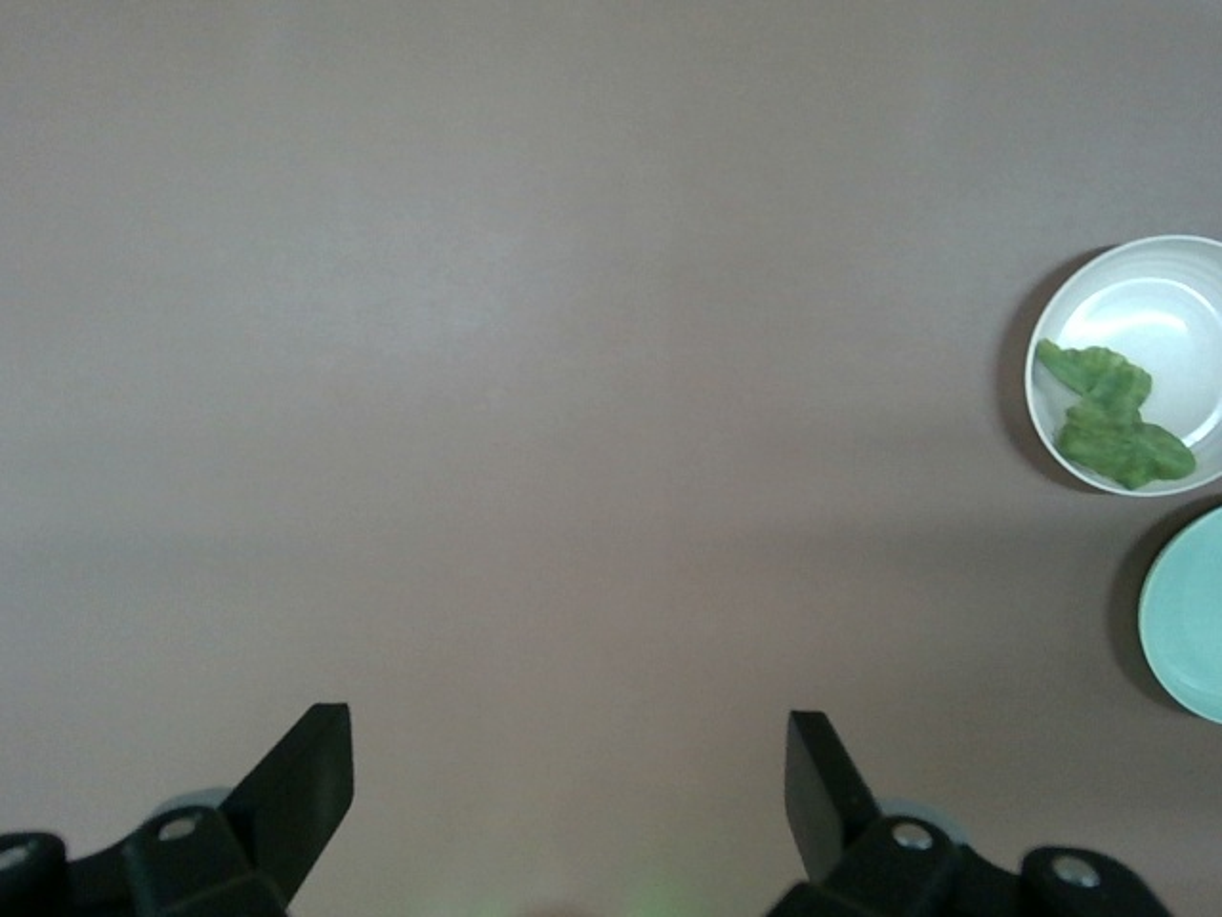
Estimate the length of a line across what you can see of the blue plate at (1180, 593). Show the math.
True size ≈ 14.4 cm
Opposite edges: (1180, 532), (1180, 703)
Size in the image = 703 − 532 = 171 px
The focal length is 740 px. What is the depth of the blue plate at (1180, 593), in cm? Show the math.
Distance = focal length × true size / size in the image = 740 × 14.4 / 171 = 62.3 cm
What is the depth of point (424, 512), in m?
0.64
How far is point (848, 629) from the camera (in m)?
0.63
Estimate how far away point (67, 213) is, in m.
0.62
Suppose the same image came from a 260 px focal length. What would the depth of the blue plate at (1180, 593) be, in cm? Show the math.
Distance = focal length × true size / size in the image = 260 × 14.4 / 171 = 21.9 cm
